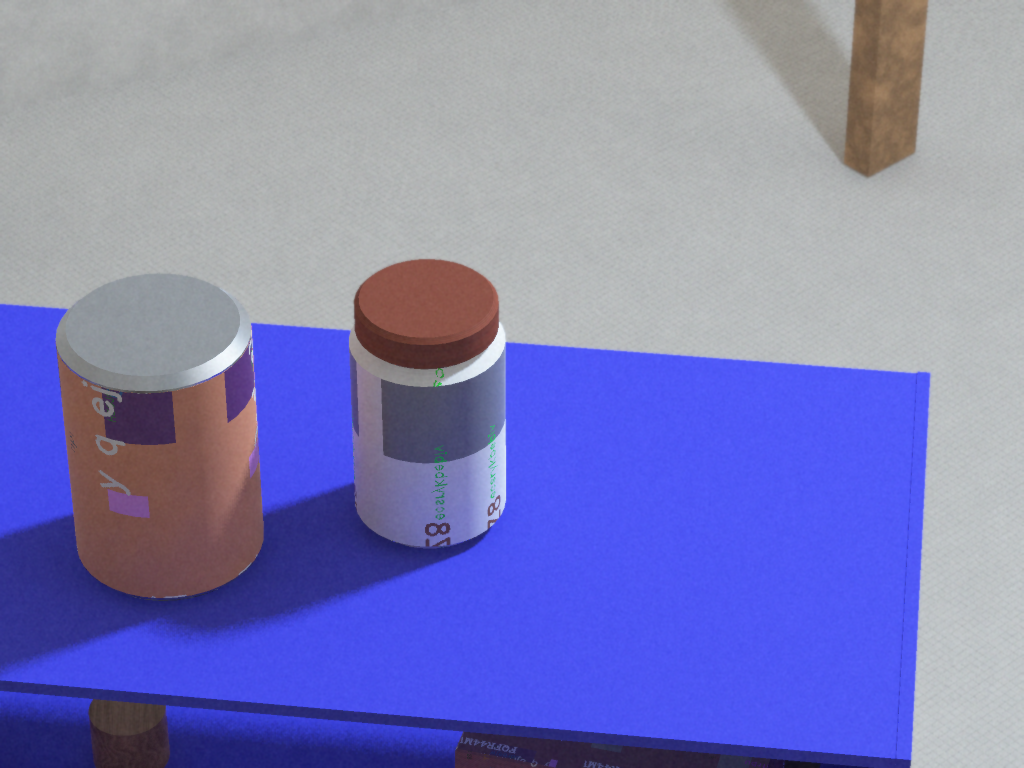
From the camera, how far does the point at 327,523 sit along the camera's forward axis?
4.406 feet

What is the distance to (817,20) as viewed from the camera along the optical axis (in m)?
4.36

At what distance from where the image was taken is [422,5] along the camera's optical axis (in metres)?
4.37

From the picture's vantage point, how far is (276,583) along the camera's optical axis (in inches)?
51.72

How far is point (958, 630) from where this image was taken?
11.174 ft

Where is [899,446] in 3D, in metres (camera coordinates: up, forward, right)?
(-0.026, 1.382, 0.160)

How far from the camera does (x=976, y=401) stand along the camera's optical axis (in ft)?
12.18

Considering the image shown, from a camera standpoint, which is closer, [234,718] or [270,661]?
[270,661]

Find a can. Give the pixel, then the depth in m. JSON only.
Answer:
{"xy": [161, 435], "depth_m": 1.251}

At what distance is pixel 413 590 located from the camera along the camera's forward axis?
1310 mm

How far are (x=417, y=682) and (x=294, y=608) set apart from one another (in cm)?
6.5

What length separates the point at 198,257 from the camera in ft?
12.91

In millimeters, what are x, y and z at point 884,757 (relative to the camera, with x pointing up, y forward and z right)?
(-138, 1234, 138)

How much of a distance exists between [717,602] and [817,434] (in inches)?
4.57

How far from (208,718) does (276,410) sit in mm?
175

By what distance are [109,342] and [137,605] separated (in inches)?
4.44

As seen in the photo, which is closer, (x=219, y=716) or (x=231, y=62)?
(x=219, y=716)

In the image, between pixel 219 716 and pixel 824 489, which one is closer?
pixel 824 489
